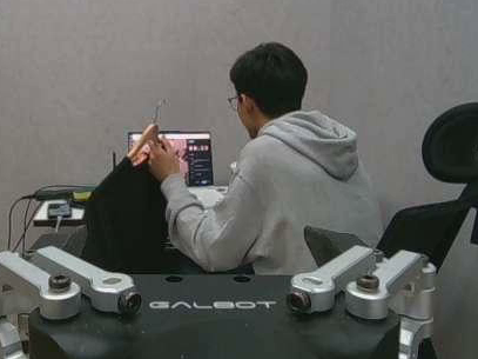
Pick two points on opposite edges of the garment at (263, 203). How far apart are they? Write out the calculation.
Actual span: about 50.2 cm
Endpoints: (169, 235), (363, 170)
Span in pixels = sqrt((363 - 169)^2 + (235 - 170)^2) = 205 px
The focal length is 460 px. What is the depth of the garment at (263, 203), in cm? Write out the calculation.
Distance = focal length * actual span / span in pixels = 460 * 50.2 / 205 = 112.6 cm
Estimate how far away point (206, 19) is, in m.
2.02
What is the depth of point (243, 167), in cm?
104.9
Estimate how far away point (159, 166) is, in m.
1.27
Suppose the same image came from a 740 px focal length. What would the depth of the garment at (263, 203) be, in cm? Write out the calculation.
Distance = focal length * actual span / span in pixels = 740 * 50.2 / 205 = 181.2 cm
